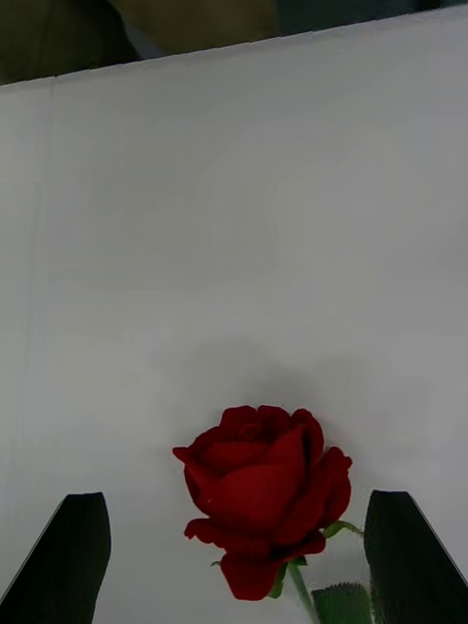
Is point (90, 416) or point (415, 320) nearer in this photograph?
point (415, 320)

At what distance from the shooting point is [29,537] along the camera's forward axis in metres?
0.273

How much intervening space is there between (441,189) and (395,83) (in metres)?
0.072

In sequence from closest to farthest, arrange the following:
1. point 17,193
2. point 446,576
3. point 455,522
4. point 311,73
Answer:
point 446,576
point 455,522
point 311,73
point 17,193

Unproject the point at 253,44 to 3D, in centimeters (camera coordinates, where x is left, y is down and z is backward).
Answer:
(-1.3, -18.0, -26.0)

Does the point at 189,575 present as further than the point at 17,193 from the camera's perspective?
No

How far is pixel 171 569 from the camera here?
0.243m

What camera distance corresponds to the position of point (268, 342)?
0.239 metres

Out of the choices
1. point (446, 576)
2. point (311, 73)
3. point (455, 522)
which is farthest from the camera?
point (311, 73)

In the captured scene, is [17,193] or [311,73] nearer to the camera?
[311,73]

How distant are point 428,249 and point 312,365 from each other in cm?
9.2

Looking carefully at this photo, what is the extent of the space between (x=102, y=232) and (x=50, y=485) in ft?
0.602

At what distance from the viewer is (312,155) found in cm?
24.2

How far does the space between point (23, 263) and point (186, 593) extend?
257mm

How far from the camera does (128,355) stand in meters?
0.265

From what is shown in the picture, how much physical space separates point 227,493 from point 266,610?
0.105m

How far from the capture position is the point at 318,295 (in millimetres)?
234

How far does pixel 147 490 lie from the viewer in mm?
252

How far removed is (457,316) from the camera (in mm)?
212

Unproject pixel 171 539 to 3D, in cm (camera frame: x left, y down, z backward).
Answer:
(3.9, 14.4, -24.5)

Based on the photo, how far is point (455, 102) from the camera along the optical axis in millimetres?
222

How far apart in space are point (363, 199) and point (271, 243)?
60mm

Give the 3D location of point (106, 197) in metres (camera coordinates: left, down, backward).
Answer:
(0.093, -0.083, -0.281)
